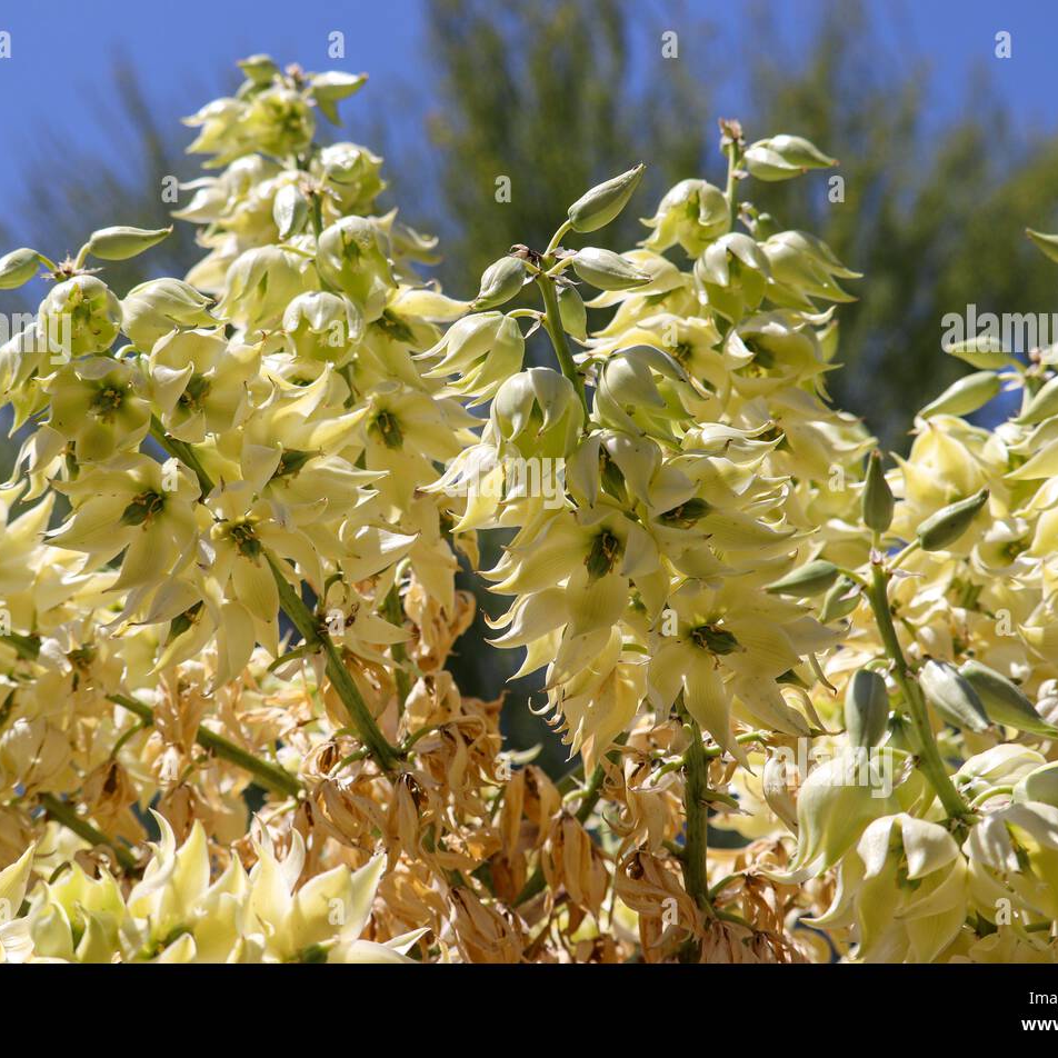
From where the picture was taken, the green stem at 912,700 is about 0.622 metres away.
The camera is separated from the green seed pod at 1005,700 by 0.619 metres.
